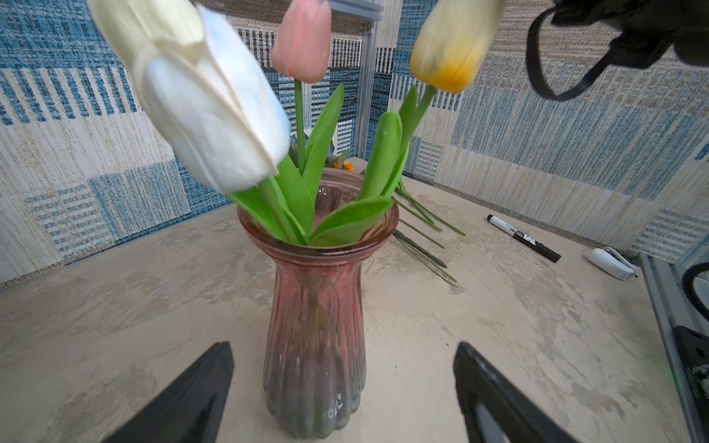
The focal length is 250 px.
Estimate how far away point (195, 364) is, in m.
0.081
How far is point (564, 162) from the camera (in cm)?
53.7
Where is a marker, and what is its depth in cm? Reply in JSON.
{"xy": [508, 228], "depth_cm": 53.2}
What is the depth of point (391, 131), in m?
0.119
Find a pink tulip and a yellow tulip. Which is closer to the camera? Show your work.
Pink tulip: pixel (301, 48), depth ≈ 14.5 cm
Yellow tulip: pixel (454, 40), depth ≈ 10.9 cm
Compare the depths: 10.9 < 14.5
Closer to the camera: yellow tulip
